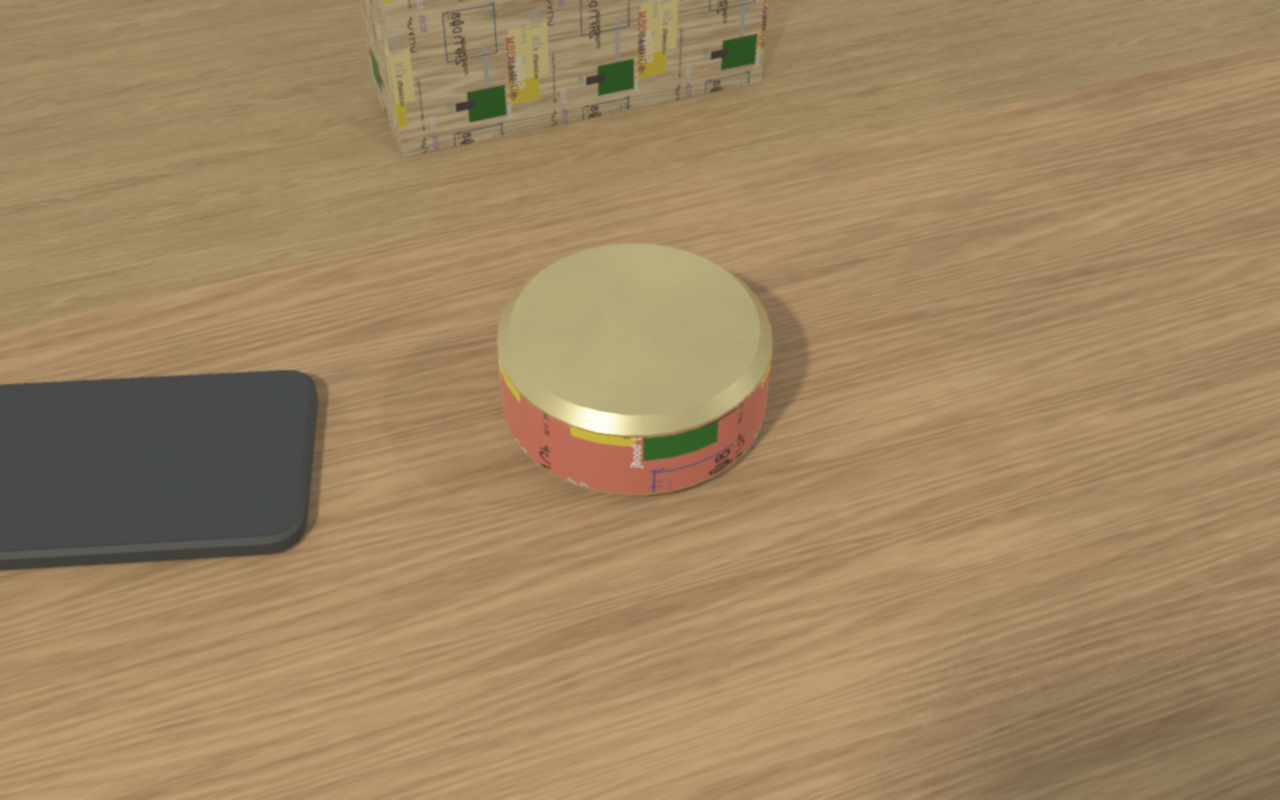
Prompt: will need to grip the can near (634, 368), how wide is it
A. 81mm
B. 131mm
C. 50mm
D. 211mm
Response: A.

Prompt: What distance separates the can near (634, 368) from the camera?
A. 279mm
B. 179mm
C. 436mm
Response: C.

